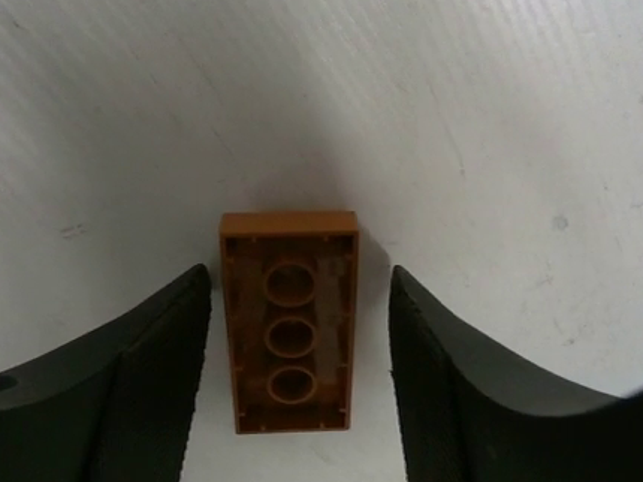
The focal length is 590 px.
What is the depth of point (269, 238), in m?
0.134
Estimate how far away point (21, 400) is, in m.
0.066
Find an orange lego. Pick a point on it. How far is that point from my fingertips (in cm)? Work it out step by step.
Where the fingertips would meet: pixel (297, 279), depth: about 14.9 cm
Orange lego: pixel (289, 264), depth: about 13.6 cm
Forward = object depth - fingertip depth = 13.6 - 14.9 = -1.3 cm
Right of the fingertips: about -0.1 cm
Down from the fingertips: about -0.5 cm
Distance = sqrt(forward^2 + right^2 + down^2) = sqrt((-1.3)^2 + (-0.1)^2 + (-0.5)^2) = 1.4 cm
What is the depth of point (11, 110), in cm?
12.7
